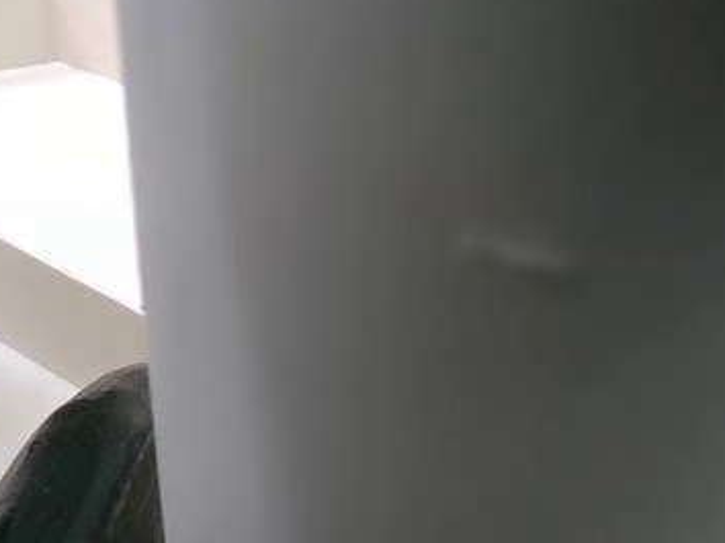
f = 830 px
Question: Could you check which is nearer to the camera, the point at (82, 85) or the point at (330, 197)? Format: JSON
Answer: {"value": "point at (330, 197)"}

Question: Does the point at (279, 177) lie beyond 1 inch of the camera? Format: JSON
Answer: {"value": true}

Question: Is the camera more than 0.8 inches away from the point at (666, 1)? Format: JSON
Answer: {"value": true}

